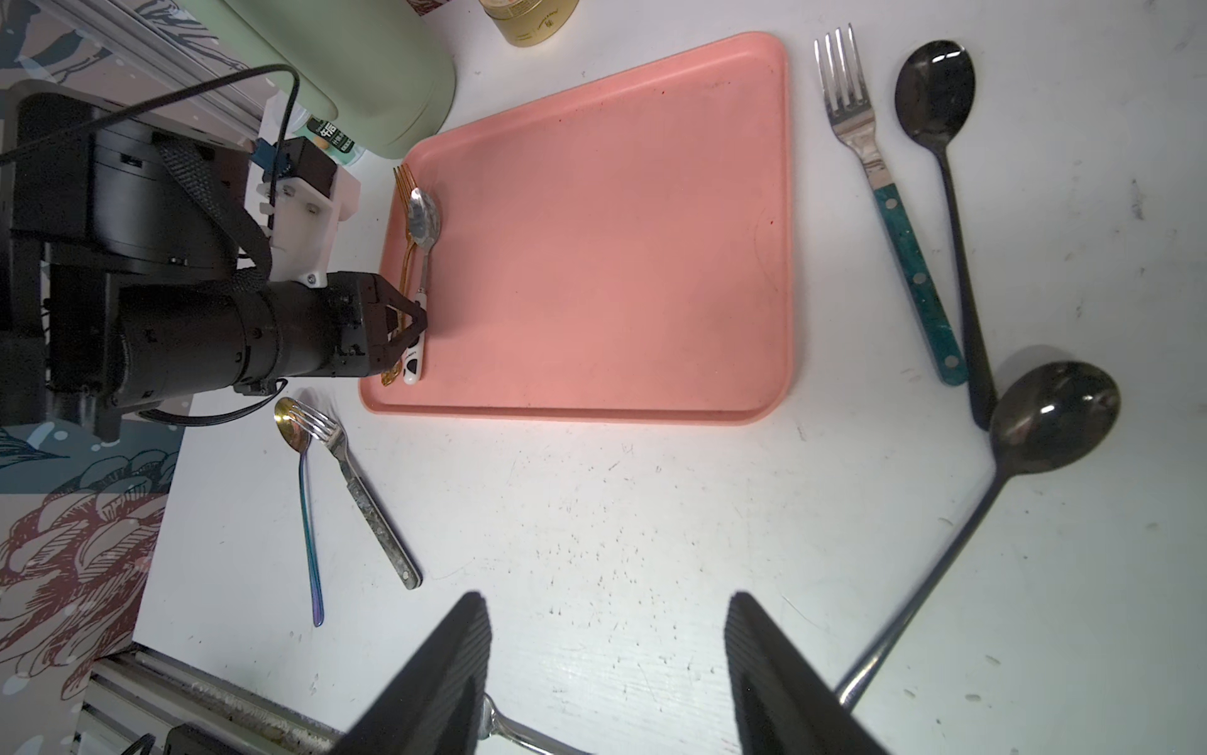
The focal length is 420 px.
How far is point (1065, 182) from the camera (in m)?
0.226
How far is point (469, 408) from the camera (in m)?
0.356
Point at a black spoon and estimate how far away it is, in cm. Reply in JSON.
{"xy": [936, 82], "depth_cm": 24.6}
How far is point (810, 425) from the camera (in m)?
0.252
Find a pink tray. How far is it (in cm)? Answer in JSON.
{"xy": [610, 300], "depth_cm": 32.2}
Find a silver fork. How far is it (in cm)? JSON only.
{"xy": [316, 423], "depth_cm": 42.4}
